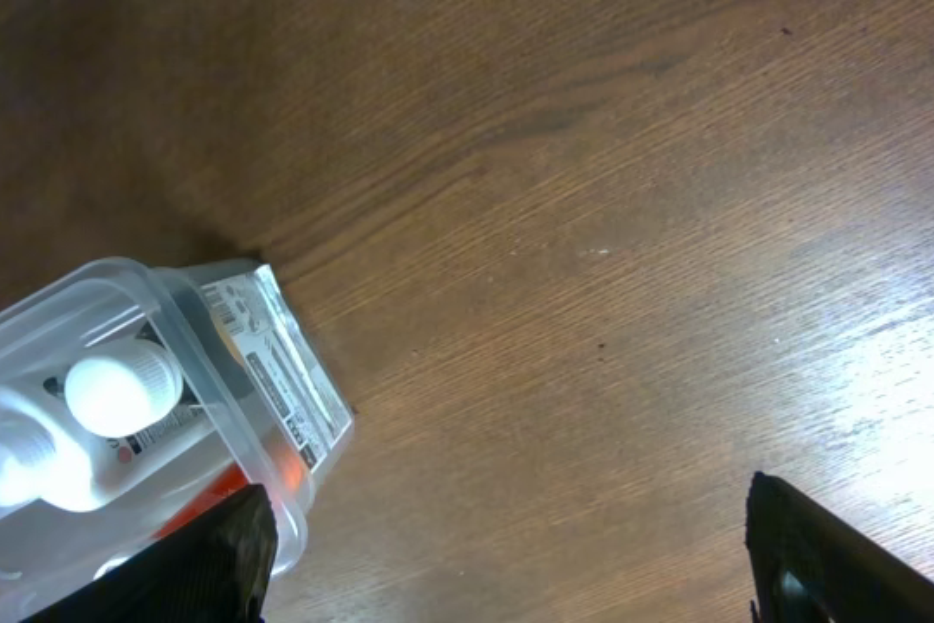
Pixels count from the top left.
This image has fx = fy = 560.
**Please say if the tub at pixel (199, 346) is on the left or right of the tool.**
left

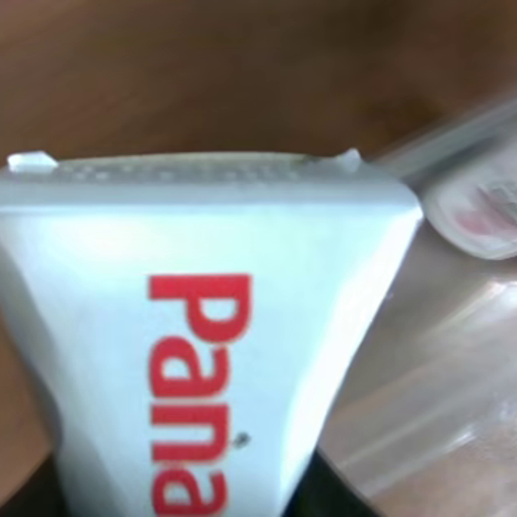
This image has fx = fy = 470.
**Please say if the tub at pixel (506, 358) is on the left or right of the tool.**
right

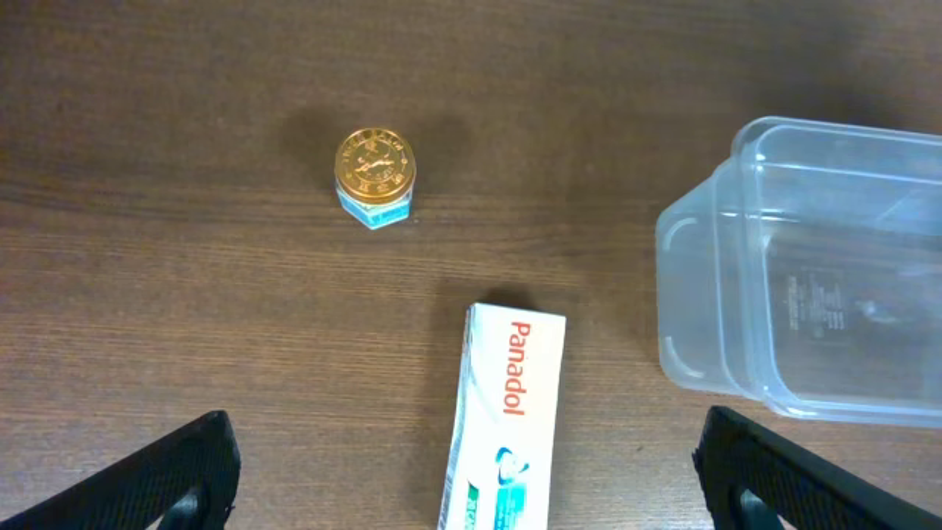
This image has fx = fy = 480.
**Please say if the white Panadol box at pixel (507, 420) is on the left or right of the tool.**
right

